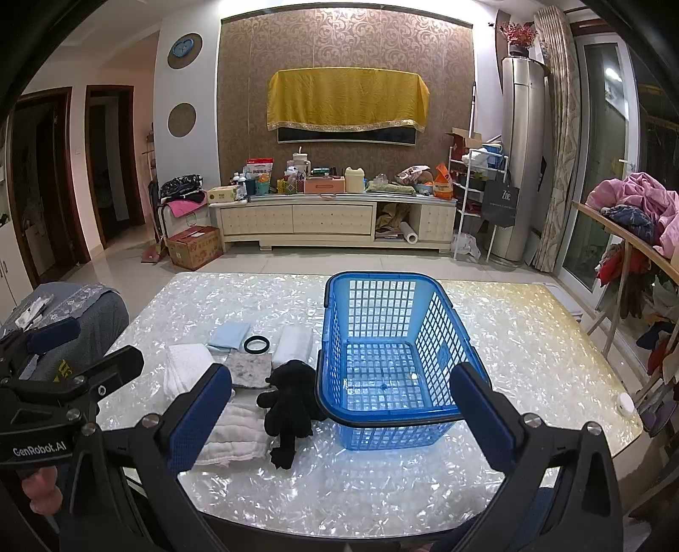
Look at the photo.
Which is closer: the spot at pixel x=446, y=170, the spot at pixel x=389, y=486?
the spot at pixel x=389, y=486
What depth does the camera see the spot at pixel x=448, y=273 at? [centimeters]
162 cm
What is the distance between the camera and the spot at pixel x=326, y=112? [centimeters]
156 cm
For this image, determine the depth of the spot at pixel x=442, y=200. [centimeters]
163 cm
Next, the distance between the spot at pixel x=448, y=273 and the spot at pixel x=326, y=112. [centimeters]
142 cm
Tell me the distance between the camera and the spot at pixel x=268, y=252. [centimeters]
182 cm
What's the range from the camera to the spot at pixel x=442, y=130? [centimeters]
162 cm
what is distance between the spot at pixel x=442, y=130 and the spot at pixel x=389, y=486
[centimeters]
212 cm
